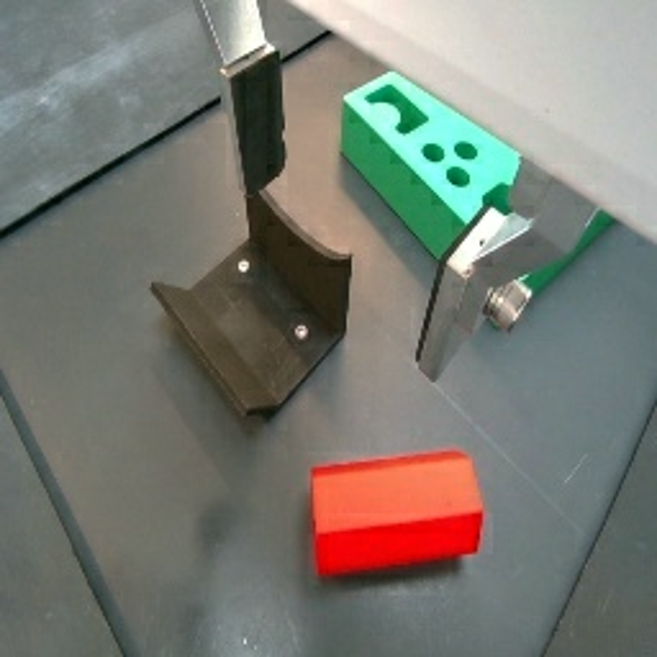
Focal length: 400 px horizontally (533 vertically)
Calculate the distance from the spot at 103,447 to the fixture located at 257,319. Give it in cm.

13.7 cm.

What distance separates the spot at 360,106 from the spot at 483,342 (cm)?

21.4 cm.

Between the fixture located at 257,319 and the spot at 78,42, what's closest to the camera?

The fixture located at 257,319.

